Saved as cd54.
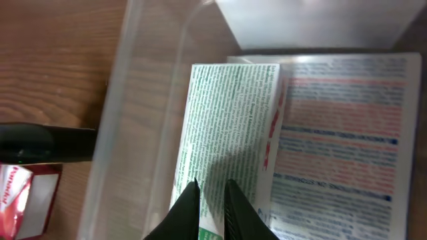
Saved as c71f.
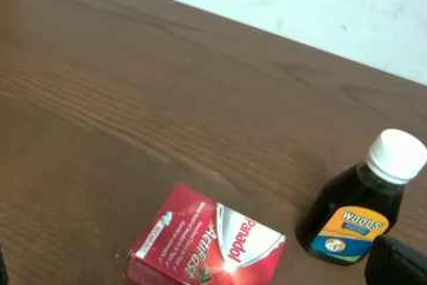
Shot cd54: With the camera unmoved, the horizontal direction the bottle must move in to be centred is right.
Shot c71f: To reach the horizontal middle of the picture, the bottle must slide left.
